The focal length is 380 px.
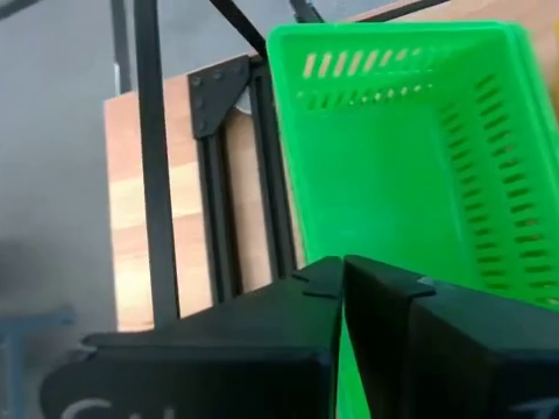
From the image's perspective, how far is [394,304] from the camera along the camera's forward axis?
2.66 inches

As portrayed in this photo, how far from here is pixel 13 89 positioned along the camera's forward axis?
1611mm

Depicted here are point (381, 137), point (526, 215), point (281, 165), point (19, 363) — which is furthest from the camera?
point (19, 363)

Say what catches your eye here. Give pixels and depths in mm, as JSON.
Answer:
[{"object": "top green basket", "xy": [440, 163], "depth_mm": 208}, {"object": "short end wall", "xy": [377, 72], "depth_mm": 186}]

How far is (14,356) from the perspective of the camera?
1.266 meters

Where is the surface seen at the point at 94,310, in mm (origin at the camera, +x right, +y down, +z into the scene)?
(-638, 349, 1342)

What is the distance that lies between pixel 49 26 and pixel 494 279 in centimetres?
191.3

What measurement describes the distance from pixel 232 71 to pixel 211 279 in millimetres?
180

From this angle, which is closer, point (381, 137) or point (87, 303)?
point (381, 137)

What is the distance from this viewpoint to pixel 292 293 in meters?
0.069

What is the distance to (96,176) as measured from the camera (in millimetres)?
1396

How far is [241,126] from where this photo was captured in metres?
0.333

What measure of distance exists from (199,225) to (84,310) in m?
1.238

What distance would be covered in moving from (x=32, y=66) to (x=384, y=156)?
1.826 metres

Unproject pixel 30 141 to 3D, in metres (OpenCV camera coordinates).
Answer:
(-0.973, -0.268, 1.537)

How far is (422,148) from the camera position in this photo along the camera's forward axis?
20.8 centimetres

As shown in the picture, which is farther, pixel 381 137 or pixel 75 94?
pixel 75 94

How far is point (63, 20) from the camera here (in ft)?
5.143
